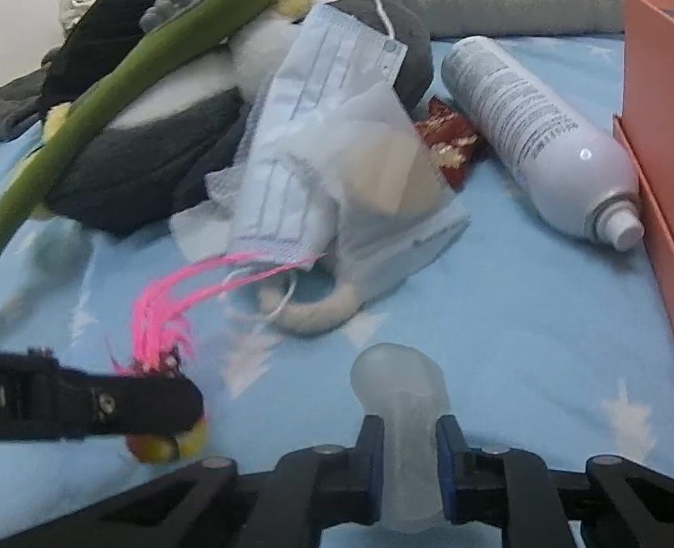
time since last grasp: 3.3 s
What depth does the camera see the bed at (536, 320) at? The distance between the lens and the bed at (536, 320) is 21.6 cm.
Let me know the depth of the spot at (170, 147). The estimated depth of the spot at (170, 147) from the camera is 31.4 cm.
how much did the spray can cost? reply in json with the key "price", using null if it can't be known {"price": null}
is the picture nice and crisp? no, it looks a bit soft and grainy.
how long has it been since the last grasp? it's been 3.3 s since the last grasp.
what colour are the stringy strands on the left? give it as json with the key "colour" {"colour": "pink"}
